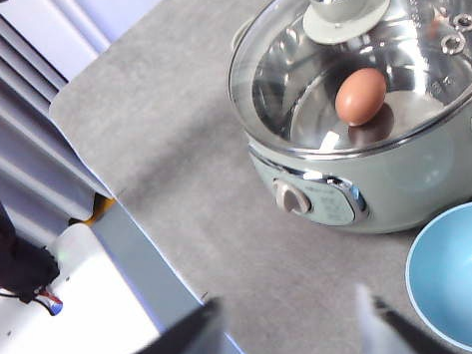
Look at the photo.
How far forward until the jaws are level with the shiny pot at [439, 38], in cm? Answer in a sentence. Along the tool axis, the shiny pot at [439, 38] sits beyond the tool tip by 32.0 cm.
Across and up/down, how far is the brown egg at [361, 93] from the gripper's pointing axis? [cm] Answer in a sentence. To line the gripper up with the brown egg at [361, 93] in its own frame, it should move 6.2 cm to the right and 3.0 cm up.
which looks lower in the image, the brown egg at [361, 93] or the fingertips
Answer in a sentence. In the image, the fingertips appear lower than the brown egg at [361, 93].
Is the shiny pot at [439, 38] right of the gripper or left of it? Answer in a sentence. The lateral correction needed for the shiny pot at [439, 38] is to the right.
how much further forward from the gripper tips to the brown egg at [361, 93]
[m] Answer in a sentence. Along the tool axis, the brown egg at [361, 93] sits beyond the tool tip by 0.315 m.
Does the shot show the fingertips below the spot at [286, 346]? No.
